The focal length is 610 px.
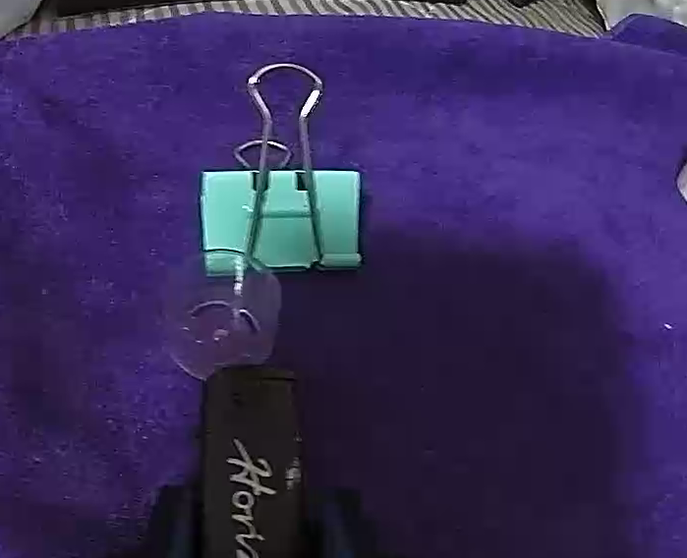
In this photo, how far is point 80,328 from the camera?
123mm

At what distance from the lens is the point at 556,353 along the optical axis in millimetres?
165

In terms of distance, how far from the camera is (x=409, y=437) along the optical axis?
14.0 centimetres

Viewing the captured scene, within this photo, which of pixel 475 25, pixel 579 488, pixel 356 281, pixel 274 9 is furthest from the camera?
pixel 274 9

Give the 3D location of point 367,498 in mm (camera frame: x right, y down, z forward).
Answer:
(6, 49, 128)

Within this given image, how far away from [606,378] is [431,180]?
8.3 cm

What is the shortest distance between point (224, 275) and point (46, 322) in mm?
49

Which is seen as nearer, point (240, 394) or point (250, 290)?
point (240, 394)

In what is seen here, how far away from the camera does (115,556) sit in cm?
9.6

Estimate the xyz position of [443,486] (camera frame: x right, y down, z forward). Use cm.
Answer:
(2.4, 4.8, 13.4)

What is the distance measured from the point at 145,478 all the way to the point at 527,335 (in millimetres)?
110

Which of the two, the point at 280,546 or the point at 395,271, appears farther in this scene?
the point at 395,271

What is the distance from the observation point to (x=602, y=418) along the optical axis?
0.508 feet

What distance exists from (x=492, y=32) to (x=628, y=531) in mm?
173

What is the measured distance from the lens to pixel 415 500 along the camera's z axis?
131 millimetres

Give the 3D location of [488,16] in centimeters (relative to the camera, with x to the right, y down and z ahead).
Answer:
(8.2, -14.3, 30.1)

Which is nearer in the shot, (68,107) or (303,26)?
(68,107)

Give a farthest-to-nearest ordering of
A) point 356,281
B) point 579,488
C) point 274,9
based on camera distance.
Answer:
point 274,9 > point 356,281 > point 579,488

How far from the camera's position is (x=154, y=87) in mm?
171

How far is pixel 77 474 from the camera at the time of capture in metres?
0.101

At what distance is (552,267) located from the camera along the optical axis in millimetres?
184

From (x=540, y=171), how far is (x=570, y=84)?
0.049m

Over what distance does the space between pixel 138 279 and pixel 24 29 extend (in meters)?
0.162
